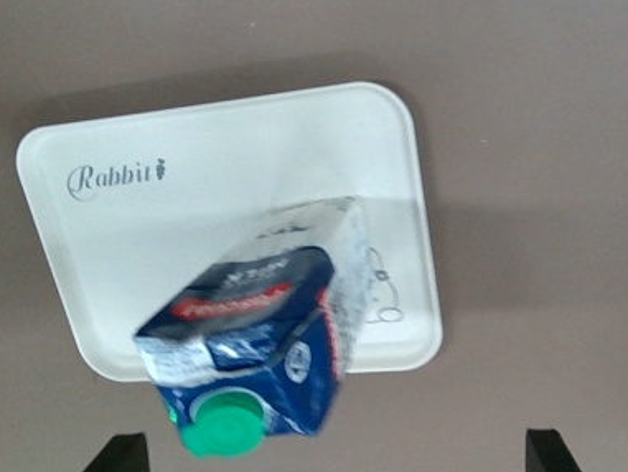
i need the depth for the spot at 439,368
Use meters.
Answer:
~0.495 m
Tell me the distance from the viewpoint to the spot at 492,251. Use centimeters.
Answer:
~44.8 cm
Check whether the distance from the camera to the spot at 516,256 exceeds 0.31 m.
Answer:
yes
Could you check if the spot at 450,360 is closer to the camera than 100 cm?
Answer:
yes
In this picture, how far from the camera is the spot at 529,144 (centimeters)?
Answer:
~41.2 cm
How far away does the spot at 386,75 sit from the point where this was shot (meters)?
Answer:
~0.420 m
